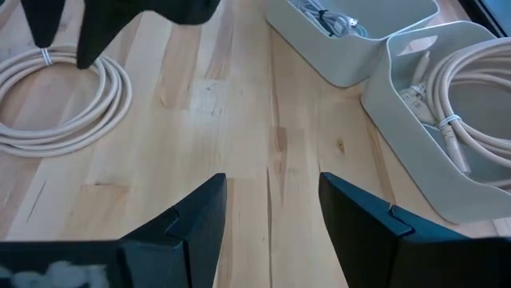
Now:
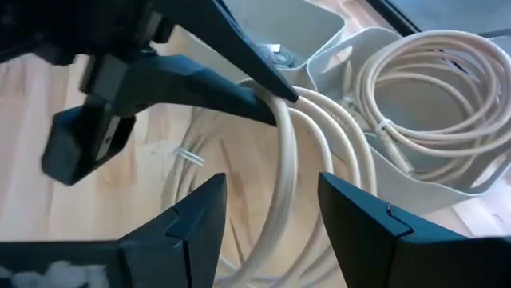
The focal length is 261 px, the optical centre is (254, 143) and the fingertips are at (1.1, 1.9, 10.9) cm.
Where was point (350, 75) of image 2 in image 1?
[425, 66]
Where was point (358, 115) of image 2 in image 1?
[423, 106]
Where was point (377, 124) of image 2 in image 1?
[443, 118]
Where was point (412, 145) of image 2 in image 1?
[477, 147]
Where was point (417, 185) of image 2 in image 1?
[474, 185]
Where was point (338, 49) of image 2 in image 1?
[423, 35]
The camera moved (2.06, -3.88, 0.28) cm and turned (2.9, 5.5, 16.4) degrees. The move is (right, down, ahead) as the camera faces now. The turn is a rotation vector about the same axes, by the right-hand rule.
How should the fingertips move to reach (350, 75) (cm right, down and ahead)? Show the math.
Same point in image 1: (425, 66)
Lens distortion: small
Without the rotation = (425, 66) rotated by (-2.9, -5.5, -16.4) degrees = (365, 45)
Shift in y = 45 - 75 = -30 px
Pixels from centre = 45 - 143 = -98 px
Depth = (focal length * move down - pixels from centre * move ahead) / shift = (261 * (-3.88) - (-98) * 0.28) / (-30) = (-1012.68 - (-27.44)) / (-30) = -985.24 / (-30) = 32.8 cm
Right of the camera = (x - centre x) * depth / focal length = (350 - 254) * 32.8 / 261 = 12.1 cm
Down from the camera = (y - centre y) * depth / focal length = (75 - 143) * 32.8 / 261 = -8.5 cm
From the fingertips = (right, down, depth) - fingertips = (12.1, -8.5, 32.8) - (1.1, 1.9, 10.9) = (11.0, -10.4, 21.9) cm
Between the fingers? no
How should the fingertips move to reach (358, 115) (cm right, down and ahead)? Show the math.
Same point in image 1: (423, 106)
Lens distortion: small
Without the rotation = (423, 106) rotated by (-2.9, -5.5, -16.4) degrees = (374, 81)
Shift in y = 81 - 115 = -34 px
Pixels from centre = 81 - 143 = -62 px
Depth = (focal length * move down - pixels from centre * move ahead) / shift = (261 * (-3.88) - (-62) * 0.28) / (-34) = (-1012.68 - (-17.36)) / (-34) = -995.32 / (-34) = 29.3 cm
Right of the camera = (x - centre x) * depth / focal length = (358 - 254) * 29.3 / 261 = 11.7 cm
Down from the camera = (y - centre y) * depth / focal length = (115 - 143) * 29.3 / 261 = -3.1 cm
From the fingertips = (right, down, depth) - fingertips = (11.7, -3.1, 29.3) - (1.1, 1.9, 10.9) = (10.6, -5.0, 18.4) cm
Between the fingers? no
